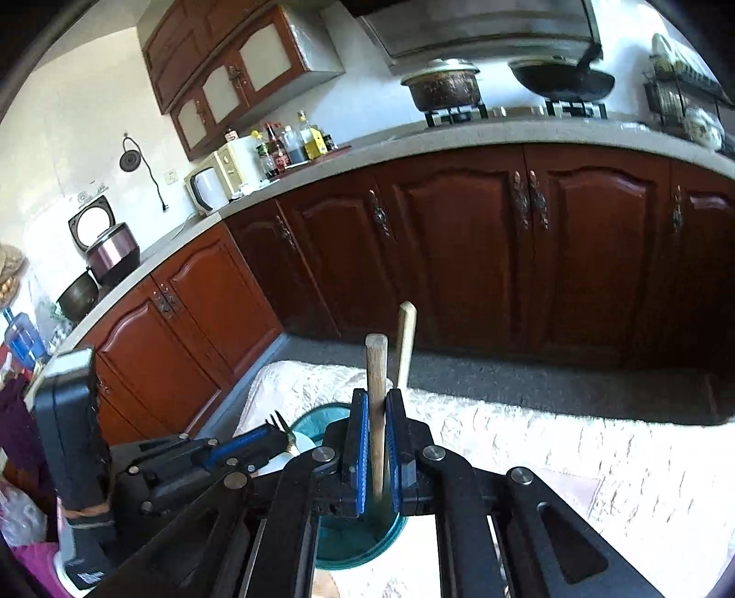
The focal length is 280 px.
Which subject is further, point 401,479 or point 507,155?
point 507,155

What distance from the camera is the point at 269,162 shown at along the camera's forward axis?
3.639 feet

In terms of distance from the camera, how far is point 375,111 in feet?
3.314

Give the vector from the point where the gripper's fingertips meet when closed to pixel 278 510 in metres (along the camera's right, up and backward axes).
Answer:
(-0.023, -0.007, 0.075)

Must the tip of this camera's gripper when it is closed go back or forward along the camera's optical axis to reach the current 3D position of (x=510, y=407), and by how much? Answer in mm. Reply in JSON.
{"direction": "forward", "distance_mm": 120}

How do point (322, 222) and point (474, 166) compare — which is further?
point (322, 222)

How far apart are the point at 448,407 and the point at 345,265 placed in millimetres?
778

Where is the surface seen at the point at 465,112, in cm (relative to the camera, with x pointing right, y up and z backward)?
(30.2, 67.8, -67.1)

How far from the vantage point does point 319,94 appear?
40.45 inches

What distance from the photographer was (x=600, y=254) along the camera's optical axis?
523mm

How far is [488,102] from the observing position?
0.779 metres

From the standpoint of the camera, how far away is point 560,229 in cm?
55.0

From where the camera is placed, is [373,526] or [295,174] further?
[295,174]

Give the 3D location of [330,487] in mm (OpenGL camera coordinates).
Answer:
(-11, -45, -69)

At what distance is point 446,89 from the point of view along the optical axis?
0.565 m

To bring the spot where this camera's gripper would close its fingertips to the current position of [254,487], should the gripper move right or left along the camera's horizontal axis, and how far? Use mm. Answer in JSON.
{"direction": "left", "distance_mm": 34}

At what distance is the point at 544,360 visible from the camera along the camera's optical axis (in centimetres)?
84.8

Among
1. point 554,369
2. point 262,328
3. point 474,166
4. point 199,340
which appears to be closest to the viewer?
point 474,166

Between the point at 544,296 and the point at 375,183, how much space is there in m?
0.570

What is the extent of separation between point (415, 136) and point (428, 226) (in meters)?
0.255

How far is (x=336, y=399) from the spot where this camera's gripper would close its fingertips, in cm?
21.2

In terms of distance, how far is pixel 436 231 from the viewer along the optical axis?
0.733 meters

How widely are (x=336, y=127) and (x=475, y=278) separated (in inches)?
40.35

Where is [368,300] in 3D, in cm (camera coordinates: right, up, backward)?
(-0.6, 9.5, -104.3)

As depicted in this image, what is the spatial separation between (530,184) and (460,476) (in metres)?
0.682

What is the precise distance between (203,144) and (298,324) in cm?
122.0

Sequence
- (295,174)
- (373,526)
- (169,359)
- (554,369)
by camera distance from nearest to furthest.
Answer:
(373,526)
(295,174)
(554,369)
(169,359)
